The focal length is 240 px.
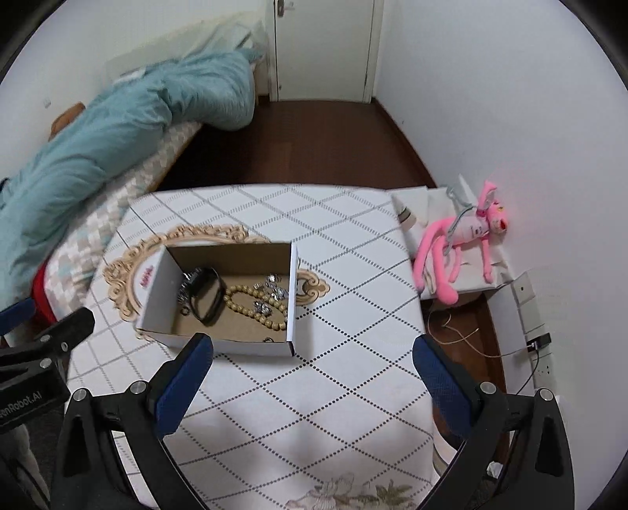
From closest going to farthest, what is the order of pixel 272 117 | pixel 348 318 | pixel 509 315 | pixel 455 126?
pixel 348 318 < pixel 509 315 < pixel 455 126 < pixel 272 117

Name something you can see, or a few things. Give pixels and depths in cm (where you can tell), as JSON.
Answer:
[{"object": "tan bead bracelet", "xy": [251, 304]}, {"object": "open cardboard box", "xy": [157, 286], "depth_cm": 25.9}, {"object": "black band", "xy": [204, 300]}, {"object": "pink plush toy", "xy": [459, 243], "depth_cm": 68.1}, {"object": "white diamond-patterned table", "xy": [334, 373], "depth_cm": 26.9}, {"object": "small ring", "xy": [185, 311]}]

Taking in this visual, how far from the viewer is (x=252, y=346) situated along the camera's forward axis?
0.230 meters

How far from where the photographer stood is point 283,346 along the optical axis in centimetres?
23.2

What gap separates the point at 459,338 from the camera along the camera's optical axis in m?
0.715

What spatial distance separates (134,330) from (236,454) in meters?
0.229

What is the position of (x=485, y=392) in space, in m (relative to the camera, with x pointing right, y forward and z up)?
(0.060, 0.059, -0.044)

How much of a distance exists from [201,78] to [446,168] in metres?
1.225

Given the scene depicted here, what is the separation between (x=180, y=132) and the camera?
0.656 m

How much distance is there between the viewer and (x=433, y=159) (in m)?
1.030

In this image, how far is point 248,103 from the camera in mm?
1101

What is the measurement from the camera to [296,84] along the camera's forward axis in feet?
5.596

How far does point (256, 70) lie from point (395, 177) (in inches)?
60.54

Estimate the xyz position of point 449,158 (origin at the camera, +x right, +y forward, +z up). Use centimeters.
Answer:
(61.6, 88.1, 48.6)

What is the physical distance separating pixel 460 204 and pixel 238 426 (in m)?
0.873

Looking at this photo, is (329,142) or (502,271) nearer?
(502,271)

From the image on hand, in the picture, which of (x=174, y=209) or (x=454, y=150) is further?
(x=454, y=150)

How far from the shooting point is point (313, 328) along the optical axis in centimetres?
30.0
